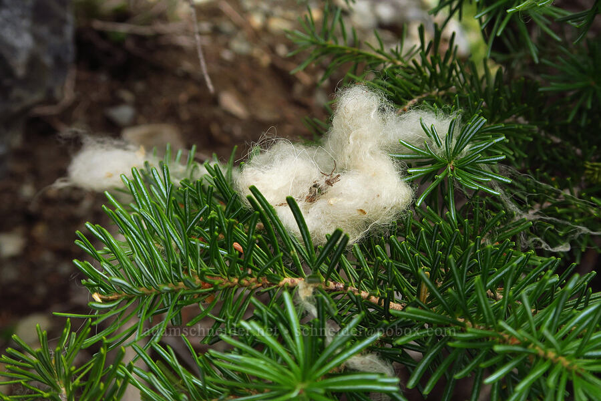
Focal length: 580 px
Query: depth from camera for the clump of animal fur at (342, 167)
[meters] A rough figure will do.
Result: 0.23 m.
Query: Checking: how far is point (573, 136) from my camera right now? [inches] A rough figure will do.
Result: 12 in.
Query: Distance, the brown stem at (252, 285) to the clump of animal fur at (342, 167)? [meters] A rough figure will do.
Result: 0.07 m.
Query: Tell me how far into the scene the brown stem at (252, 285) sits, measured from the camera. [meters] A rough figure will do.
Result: 0.19 m.
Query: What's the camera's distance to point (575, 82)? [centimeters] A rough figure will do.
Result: 28 cm.
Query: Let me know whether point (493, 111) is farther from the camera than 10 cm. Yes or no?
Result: Yes.
